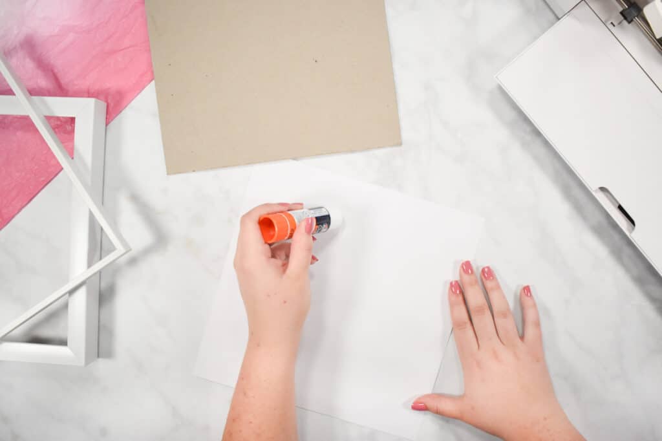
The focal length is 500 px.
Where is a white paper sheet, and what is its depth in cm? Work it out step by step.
Position in the image: (357, 298)
Opposite edges: (324, 413), (385, 189)
Span in pixels = sqrt((385 - 324)^2 + (413 - 189)^2) = 232 px
Actual span ≈ 24.3 cm
Distance from the camera = focal length * actual span / span in pixels = 500 * 24.3 / 232 = 52.4 cm
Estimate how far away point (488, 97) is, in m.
0.53
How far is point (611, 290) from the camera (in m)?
0.53
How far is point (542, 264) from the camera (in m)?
0.53
